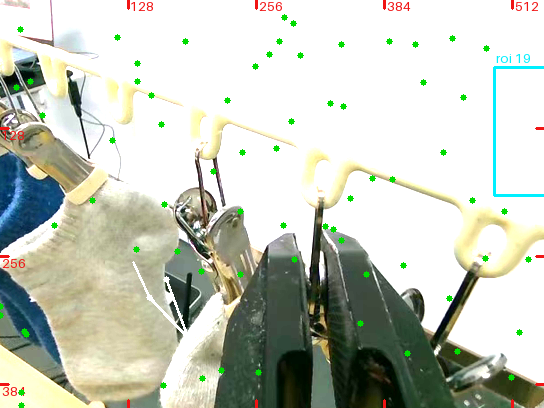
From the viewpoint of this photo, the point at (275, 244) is 89 mm away.
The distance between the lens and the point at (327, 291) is 85 mm.
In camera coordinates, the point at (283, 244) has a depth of 89 mm.
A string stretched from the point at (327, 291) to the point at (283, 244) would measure 16 mm.
